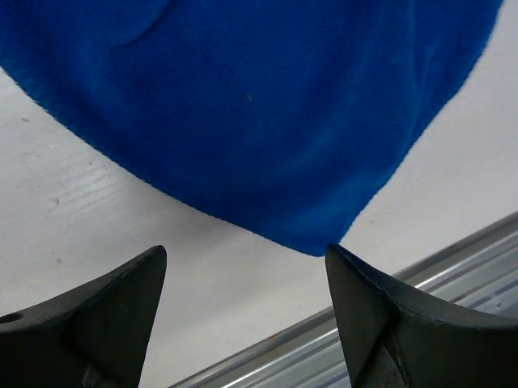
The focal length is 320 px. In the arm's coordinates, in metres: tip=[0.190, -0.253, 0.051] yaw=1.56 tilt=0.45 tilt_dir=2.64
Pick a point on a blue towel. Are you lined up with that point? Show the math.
Blue towel: pixel (270, 113)
Going straight down, the gripper lands at: (234, 212)
Error right in the picture: about 0.019 m
Error up in the picture: about 0.055 m
Picture right, in the arm's axes = (cos(yaw), sin(yaw)) = (cos(1.56), sin(1.56)) = (0.011, 1.000)
Picture up, in the arm's axes = (-sin(yaw), cos(yaw)) = (-1.000, 0.011)
Move = error right * picture right + error up * picture up = 0.019 * (0.011, 1.000) + 0.055 * (-1.000, 0.011) = (-0.055, 0.020) m
New position = tip + move = (0.190, -0.253) + (-0.055, 0.020) = (0.135, -0.233) m
Length of the move = sqrt((-0.055)^2 + 0.020^2) = 0.059 m
Lined up (within 0.02 m)? 0.059 >= 0.02, so no
